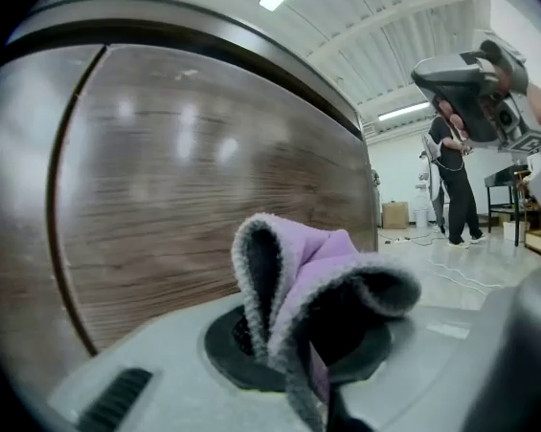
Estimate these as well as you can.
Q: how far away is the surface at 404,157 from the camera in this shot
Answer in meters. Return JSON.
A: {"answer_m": 2.925}
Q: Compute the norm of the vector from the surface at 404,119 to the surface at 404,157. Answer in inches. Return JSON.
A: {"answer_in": 42.9}
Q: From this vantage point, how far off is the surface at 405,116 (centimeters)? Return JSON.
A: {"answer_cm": 238.6}
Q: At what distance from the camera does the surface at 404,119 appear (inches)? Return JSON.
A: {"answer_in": 100.2}
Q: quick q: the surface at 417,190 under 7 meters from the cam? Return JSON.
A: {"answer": true}
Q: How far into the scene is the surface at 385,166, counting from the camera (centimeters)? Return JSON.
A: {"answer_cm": 342.5}
